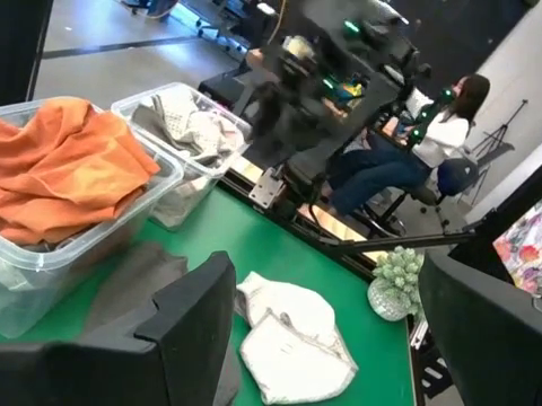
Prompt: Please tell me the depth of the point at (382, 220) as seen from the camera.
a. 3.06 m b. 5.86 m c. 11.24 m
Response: a

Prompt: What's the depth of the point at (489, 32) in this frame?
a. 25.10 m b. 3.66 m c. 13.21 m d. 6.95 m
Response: b

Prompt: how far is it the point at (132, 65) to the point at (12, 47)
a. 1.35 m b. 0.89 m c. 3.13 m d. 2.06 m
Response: a

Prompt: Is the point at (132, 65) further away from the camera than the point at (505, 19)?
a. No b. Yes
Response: a

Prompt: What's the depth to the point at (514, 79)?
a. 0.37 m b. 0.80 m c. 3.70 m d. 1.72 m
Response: c

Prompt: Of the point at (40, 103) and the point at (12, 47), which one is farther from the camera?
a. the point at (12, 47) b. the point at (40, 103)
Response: a

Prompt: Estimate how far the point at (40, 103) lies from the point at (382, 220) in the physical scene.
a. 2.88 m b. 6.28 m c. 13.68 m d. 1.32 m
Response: a

